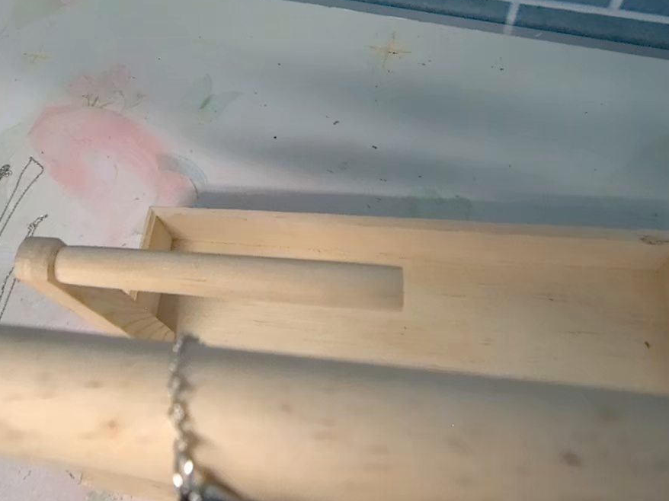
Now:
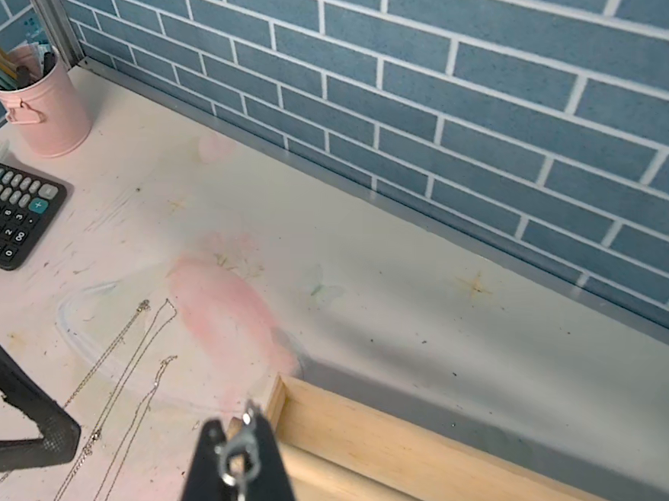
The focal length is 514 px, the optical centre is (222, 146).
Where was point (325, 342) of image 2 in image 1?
[221, 153]
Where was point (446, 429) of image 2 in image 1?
[370, 207]
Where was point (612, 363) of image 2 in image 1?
[554, 88]
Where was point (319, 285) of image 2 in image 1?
[209, 96]
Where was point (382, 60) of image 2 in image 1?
out of view
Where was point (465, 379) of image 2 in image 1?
[387, 149]
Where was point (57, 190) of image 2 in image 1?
out of view
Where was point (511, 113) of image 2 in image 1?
out of view
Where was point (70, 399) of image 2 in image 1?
out of view
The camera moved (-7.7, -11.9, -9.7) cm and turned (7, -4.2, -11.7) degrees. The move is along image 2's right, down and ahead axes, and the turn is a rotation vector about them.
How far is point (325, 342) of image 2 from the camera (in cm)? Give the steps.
Match in image 1: (221, 153)
Lens distortion: small, but non-square pixels can throw off triangulation
Estimated depth ≈ 49.2 cm
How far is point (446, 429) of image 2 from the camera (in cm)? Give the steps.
Match in image 1: (370, 207)
Lens distortion: small, but non-square pixels can throw off triangulation
Estimated depth ≈ 43.1 cm
